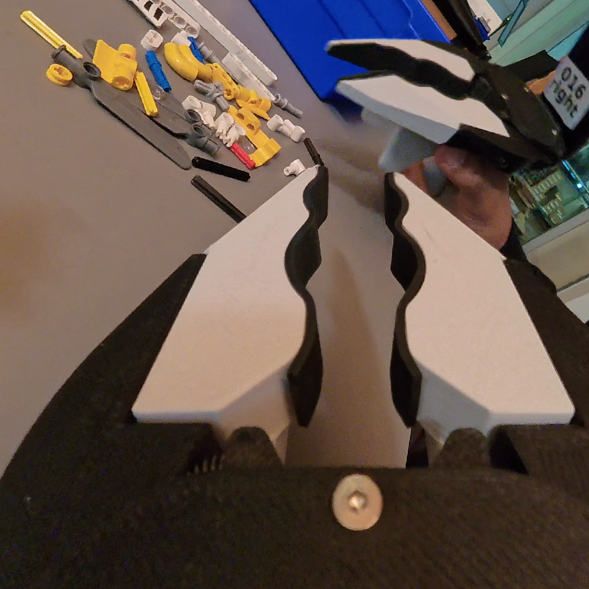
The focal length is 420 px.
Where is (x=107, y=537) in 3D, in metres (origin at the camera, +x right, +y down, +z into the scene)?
(-0.020, 0.026, 0.057)

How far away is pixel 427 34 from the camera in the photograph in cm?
42.8

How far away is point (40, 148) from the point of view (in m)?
0.15

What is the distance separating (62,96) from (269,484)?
167 mm

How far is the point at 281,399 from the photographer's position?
7.4 centimetres

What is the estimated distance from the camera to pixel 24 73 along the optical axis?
0.513 feet

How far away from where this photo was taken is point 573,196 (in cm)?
415.0

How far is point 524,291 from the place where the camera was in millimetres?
81

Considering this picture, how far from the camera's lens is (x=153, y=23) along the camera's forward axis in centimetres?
21.5

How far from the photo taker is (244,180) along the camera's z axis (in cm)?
21.3

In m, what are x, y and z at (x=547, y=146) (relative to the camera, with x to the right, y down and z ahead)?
(0.151, -0.087, 0.219)

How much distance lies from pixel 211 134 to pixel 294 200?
11.0 cm

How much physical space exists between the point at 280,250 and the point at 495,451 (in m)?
0.06

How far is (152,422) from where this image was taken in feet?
0.23

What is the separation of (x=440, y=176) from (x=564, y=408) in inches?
9.01

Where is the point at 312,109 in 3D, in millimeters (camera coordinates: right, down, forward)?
(15, -147, 315)

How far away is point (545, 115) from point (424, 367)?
0.840 ft

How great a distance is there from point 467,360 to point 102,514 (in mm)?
55
